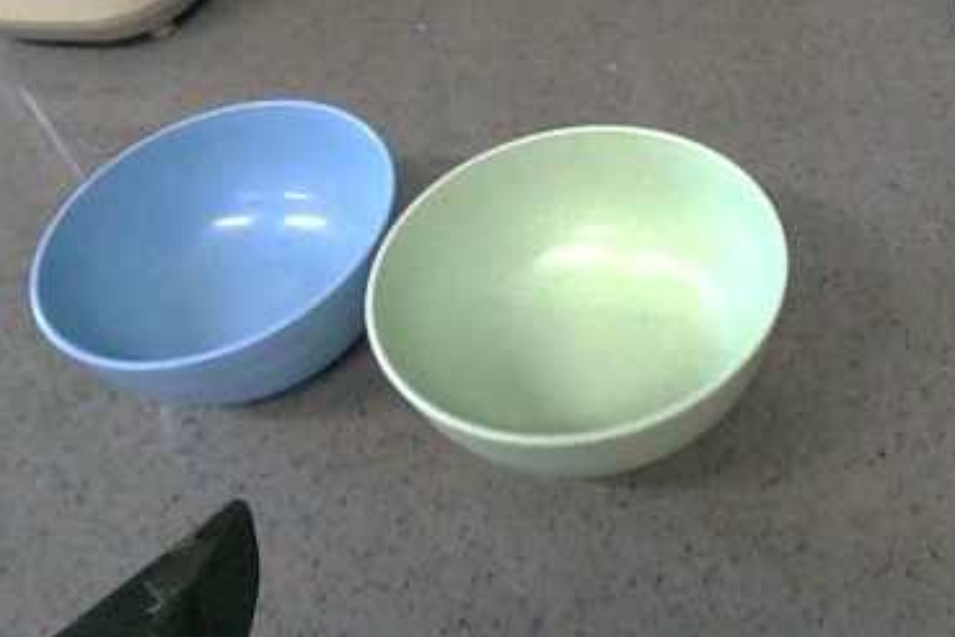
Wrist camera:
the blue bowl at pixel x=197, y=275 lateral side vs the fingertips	Left
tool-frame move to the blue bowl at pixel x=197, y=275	16.0 cm left, 12.8 cm down, 28.5 cm forward
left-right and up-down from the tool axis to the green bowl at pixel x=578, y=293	0.8 cm left, 11.9 cm down
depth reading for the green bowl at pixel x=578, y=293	38.1 cm
